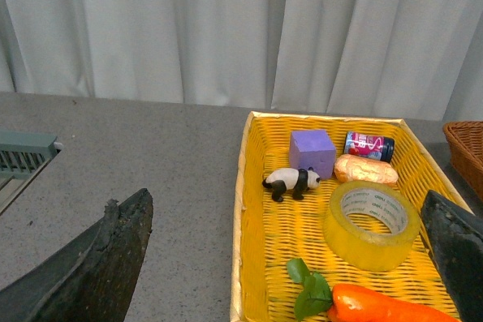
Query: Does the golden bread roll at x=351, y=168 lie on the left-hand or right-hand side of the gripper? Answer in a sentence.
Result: For alignment with the golden bread roll at x=351, y=168, the direction of travel is right.
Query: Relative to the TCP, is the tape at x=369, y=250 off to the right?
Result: yes
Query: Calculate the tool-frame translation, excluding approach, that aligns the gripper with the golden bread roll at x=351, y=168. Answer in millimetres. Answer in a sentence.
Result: Aligning the claw with the golden bread roll at x=351, y=168 in the gripper frame takes 136 millimetres to the right and 212 millimetres down.
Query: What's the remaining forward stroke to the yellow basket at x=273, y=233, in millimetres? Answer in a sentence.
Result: Along the gripper's pointing direction, the yellow basket at x=273, y=233 lies ahead of the fingertips by 234 millimetres.
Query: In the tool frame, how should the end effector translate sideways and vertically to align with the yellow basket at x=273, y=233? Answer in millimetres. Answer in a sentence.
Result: The sideways and vertical offset from the gripper's axis to the yellow basket at x=273, y=233 is 16 millimetres to the right and 255 millimetres down.
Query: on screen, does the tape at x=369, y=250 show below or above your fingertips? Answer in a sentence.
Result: The tape at x=369, y=250 appears below the fingertips in the picture.
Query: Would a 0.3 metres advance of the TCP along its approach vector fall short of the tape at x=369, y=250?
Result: no
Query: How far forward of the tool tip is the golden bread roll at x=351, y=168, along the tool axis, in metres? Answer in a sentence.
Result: Projected onto the approach axis, the distance from the fingertips to the golden bread roll at x=351, y=168 comes to 0.323 metres.
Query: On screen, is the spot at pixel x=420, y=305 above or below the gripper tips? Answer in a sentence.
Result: In the camera image, the spot at pixel x=420, y=305 is below the gripper tips.
